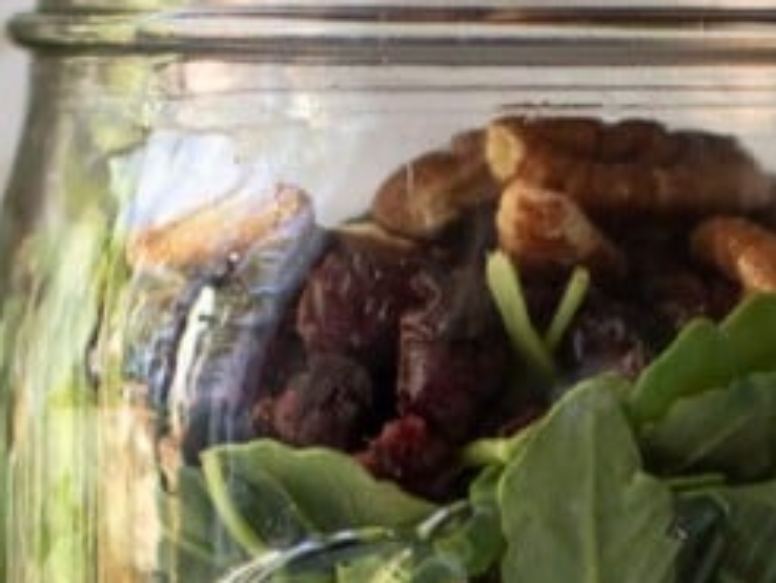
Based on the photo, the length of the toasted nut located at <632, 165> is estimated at 26 mm.
